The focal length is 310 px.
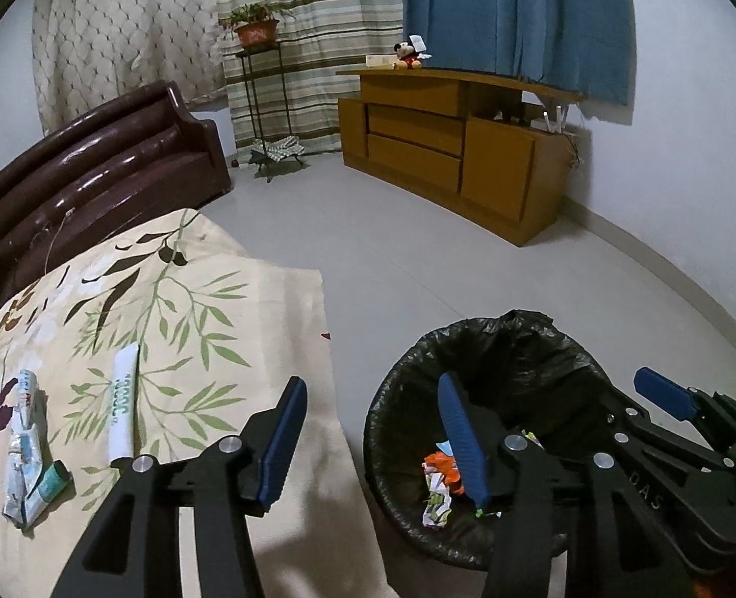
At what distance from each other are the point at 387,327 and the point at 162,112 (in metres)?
2.29

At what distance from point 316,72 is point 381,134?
87.7 cm

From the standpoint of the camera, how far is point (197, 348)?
172mm

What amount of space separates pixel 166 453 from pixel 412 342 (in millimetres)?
847

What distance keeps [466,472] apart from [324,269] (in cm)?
117.2

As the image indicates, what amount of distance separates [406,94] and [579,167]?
952 mm

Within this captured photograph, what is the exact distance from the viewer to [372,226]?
142.6 centimetres

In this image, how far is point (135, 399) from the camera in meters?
0.15

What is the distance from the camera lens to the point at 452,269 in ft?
3.84

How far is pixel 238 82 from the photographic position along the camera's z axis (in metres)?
1.83

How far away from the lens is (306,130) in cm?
208.9

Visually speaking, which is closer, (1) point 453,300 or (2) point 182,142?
(1) point 453,300

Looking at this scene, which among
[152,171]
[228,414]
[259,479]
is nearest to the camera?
[259,479]

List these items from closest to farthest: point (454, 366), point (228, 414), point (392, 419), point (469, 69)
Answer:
1. point (228, 414)
2. point (392, 419)
3. point (454, 366)
4. point (469, 69)

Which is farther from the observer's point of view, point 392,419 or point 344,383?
point 344,383

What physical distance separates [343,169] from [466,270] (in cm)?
126.8

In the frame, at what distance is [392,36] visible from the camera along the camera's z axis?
5.345 feet

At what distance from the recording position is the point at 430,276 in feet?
3.76

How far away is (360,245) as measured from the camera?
51.94 inches

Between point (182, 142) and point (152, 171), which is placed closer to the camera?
point (152, 171)

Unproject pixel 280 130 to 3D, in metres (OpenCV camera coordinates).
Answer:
(-0.649, -1.247, 2.012)

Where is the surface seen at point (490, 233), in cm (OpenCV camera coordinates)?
(55.6, -29.8, 133.1)

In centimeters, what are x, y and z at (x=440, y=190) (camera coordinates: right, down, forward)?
(36.0, -54.2, 146.2)
